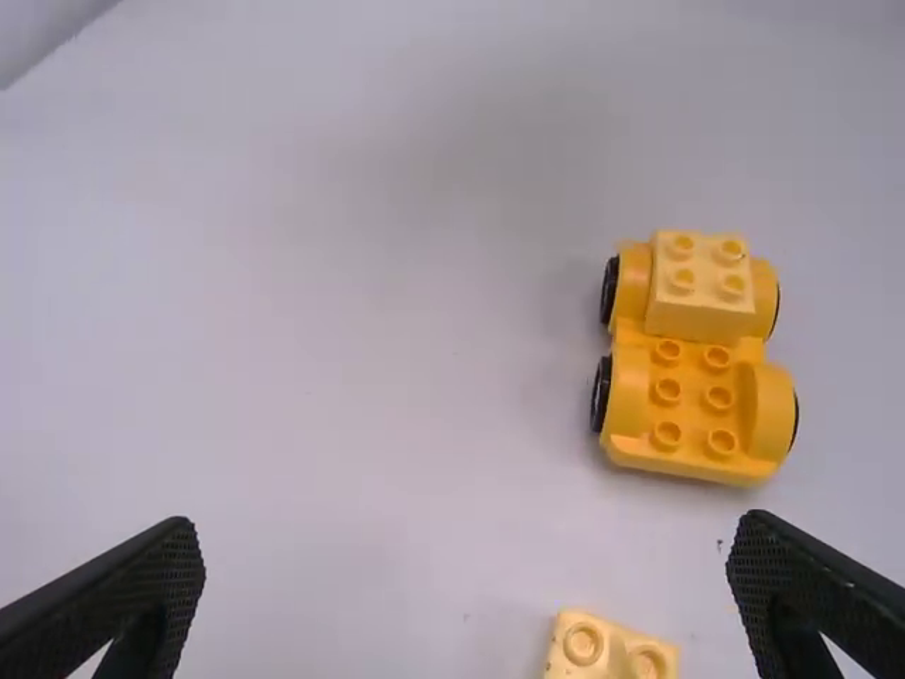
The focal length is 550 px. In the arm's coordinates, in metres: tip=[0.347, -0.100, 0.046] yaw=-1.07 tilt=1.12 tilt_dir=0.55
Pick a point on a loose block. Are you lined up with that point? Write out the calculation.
Loose block: at (608, 652)
Spot straight below the gripper: (498, 636)
Error right in the picture ≈ 0.029 m
Error up in the picture ≈ -0.008 m
Picture right, in the arm's axes = (cos(yaw), sin(yaw)) = (cos(-1.07), sin(-1.07)) = (0.480, -0.877)
Picture up, in the arm's axes = (-sin(yaw), cos(yaw)) = (0.877, 0.480)
Move = error right · picture right + error up · picture up = 0.029 · (0.480, -0.877) + (-0.008) · (0.877, 0.480) = (0.007, -0.029) m
Goal = tip + move = (0.347, -0.100) + (0.007, -0.029) = (0.354, -0.129) m
Distance to move = √(0.007² + (-0.029)²) = 0.030 m
Lined up (within 0.02 m)? 0.030 ≥ 0.02, so no
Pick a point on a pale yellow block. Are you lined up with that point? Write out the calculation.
Pale yellow block: at (700, 290)
Spot straight below the gripper: (498, 636)
Error right in the picture ≈ 0.073 m
Error up in the picture ≈ 0.094 m
Picture right, in the arm's axes = (cos(yaw), sin(yaw)) = (cos(-1.07), sin(-1.07)) = (0.480, -0.877)
Picture up, in the arm's axes = (-sin(yaw), cos(yaw)) = (0.877, 0.480)
Move = error right · picture right + error up · picture up = 0.073 · (0.480, -0.877) + 0.094 · (0.877, 0.480) = (0.117, -0.019) m
Goal = tip + move = (0.347, -0.100) + (0.117, -0.019) = (0.464, -0.119) m
Distance to move = √(0.117² + (-0.019)²) = 0.119 m
Lined up (within 0.02 m)? 0.119 ≥ 0.02, so no
